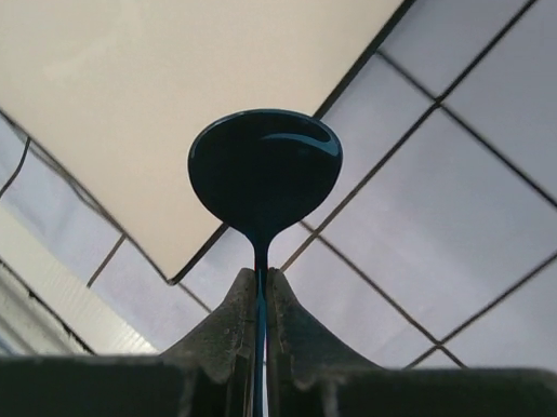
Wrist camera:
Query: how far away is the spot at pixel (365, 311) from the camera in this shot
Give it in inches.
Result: 8.5 inches
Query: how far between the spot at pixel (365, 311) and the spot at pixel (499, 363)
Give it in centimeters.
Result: 6.7 centimeters
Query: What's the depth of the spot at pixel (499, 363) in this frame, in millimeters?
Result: 202 millimeters
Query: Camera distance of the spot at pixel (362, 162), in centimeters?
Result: 20.0 centimeters
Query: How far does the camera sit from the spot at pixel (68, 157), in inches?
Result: 9.4 inches
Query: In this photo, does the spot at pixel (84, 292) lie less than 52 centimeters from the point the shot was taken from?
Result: yes
